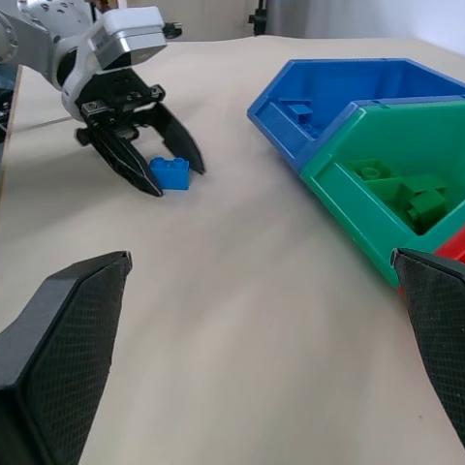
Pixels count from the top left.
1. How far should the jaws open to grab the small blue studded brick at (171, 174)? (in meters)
About 0.028 m.
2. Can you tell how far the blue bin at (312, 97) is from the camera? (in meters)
About 0.376 m.
